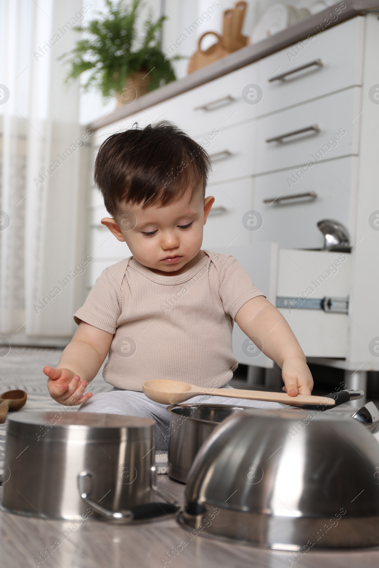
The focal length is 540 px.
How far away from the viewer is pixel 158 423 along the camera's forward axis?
79 centimetres

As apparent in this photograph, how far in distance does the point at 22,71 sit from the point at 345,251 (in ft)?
6.45

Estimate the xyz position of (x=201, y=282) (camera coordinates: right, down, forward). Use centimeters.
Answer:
(2, 0, 86)

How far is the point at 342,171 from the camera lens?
1.33 m

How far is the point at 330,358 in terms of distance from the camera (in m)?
1.37

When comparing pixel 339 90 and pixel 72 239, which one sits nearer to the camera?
pixel 339 90

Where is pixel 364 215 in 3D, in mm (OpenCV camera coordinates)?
(427, -166, 1315)

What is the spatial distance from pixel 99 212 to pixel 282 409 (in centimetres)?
208

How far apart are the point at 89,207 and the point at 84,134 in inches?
14.8

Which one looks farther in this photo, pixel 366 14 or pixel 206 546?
pixel 366 14

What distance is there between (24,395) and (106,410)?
458 millimetres

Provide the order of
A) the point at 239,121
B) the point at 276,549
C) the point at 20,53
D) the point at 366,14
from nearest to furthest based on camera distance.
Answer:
the point at 276,549, the point at 366,14, the point at 239,121, the point at 20,53

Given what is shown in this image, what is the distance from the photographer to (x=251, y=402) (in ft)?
2.52

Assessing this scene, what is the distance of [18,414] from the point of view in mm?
514

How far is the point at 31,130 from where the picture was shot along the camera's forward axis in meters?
2.61

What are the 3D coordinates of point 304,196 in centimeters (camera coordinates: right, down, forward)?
(31, -23, 144)

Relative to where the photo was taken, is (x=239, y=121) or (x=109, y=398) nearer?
(x=109, y=398)

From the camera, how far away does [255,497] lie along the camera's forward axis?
1.37 feet

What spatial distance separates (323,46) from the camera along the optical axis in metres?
1.39

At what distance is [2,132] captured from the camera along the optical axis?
2586 mm

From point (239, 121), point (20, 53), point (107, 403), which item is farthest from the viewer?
point (20, 53)

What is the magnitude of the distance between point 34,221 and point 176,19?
1378 millimetres

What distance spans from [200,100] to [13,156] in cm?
110
